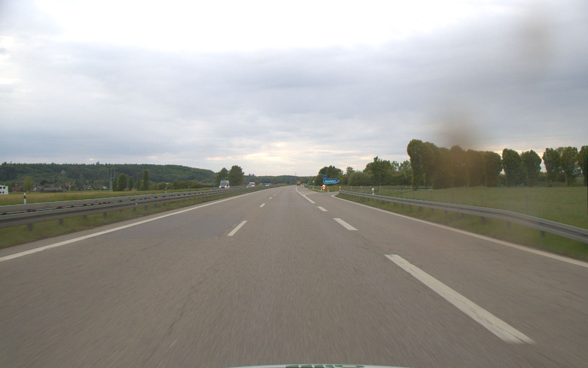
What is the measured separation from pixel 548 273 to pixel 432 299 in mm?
3252

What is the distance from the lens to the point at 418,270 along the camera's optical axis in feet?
29.1

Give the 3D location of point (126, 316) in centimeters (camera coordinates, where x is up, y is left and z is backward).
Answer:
(-148, 198, -570)

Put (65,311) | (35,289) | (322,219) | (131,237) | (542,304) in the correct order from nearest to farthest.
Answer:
(65,311) < (542,304) < (35,289) < (131,237) < (322,219)

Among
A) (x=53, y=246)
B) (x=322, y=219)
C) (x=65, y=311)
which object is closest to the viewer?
(x=65, y=311)

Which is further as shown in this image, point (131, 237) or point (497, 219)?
point (497, 219)

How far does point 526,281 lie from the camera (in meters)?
7.89

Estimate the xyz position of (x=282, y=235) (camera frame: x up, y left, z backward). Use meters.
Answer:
(-1.57, 0.50, -15.05)

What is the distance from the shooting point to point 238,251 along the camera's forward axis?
11.3m

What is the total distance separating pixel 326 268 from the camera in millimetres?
9075

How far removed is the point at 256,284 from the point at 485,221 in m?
12.0

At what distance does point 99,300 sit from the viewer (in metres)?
6.48

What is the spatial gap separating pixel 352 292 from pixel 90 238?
9.53 m

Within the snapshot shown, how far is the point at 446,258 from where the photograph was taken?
1036cm

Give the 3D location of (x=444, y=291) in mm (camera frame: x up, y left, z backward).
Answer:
(-1519, -2106, -7159)

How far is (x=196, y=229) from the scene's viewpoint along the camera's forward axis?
16.8 metres

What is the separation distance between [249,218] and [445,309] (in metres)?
16.6

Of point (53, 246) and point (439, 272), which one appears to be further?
point (53, 246)

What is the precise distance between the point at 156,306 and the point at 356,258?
199 inches

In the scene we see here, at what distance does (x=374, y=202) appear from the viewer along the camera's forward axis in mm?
36994

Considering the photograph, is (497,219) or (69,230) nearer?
(69,230)

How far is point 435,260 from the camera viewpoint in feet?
32.9

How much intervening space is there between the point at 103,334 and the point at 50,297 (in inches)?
82.3
